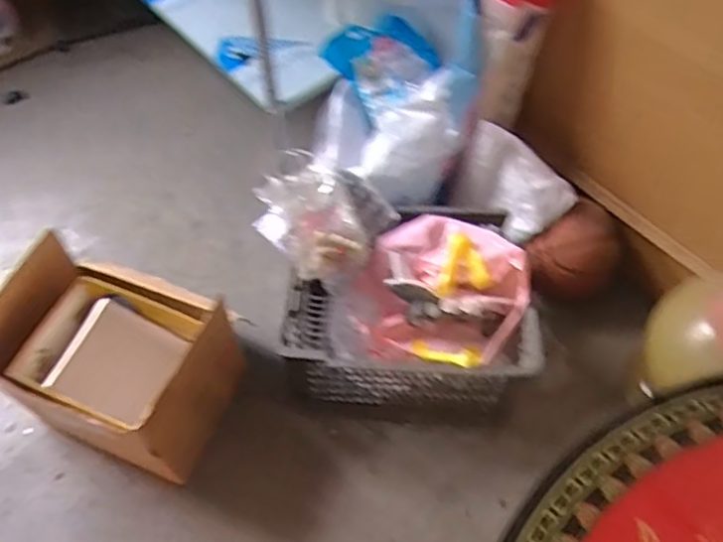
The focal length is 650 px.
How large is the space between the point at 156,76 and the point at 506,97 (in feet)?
3.746

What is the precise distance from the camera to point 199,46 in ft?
5.868

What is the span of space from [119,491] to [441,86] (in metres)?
1.025

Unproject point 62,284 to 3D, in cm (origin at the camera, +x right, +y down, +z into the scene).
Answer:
(-57.4, 2.6, 125.1)

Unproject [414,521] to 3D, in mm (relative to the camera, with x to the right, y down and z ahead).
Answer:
(101, 479, 1244)

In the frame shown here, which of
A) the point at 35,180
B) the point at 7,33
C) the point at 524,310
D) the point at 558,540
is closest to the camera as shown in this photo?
the point at 558,540

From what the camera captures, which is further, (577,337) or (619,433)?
(577,337)

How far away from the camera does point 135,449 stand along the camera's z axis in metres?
1.081

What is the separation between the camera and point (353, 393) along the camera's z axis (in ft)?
4.282

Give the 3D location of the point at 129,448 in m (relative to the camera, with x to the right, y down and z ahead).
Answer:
(-0.382, 0.292, 1.075)

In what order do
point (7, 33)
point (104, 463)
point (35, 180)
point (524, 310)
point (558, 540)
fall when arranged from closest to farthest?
point (558, 540) < point (524, 310) < point (104, 463) < point (35, 180) < point (7, 33)

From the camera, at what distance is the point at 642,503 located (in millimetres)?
665

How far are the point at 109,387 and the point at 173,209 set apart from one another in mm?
717

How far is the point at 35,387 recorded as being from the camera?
1169 millimetres

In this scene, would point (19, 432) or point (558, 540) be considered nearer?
point (558, 540)

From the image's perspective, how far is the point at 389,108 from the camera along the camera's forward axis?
1.439 meters

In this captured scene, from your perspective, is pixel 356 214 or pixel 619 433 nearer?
pixel 619 433

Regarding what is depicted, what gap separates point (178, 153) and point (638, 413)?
149.7 centimetres

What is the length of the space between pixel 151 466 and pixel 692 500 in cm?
83.6

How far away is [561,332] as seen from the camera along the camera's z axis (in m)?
1.416

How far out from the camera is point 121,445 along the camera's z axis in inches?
42.24

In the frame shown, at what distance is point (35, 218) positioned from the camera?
173.4cm

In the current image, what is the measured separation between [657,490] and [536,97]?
3.125 feet
